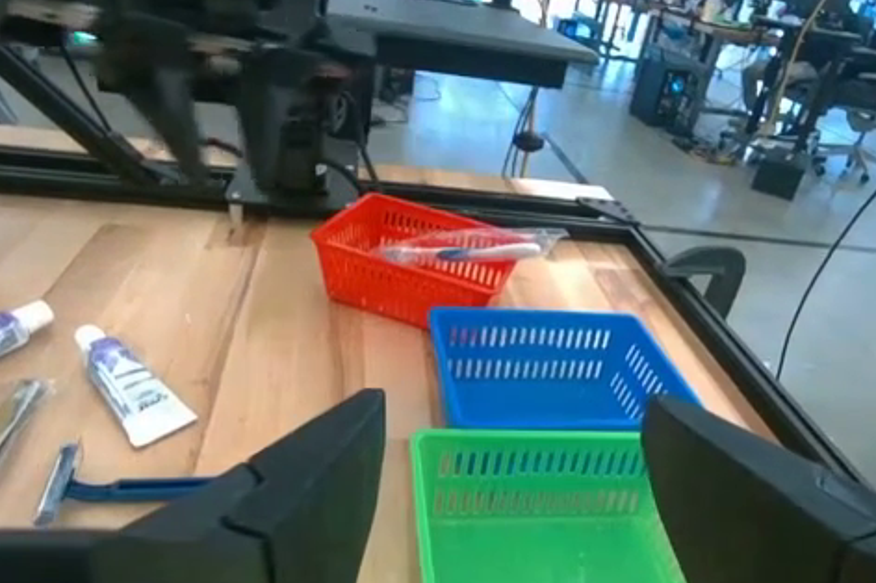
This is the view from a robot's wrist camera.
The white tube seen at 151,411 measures 2.9 cm across.
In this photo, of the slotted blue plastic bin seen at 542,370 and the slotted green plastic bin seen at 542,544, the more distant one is the slotted blue plastic bin.
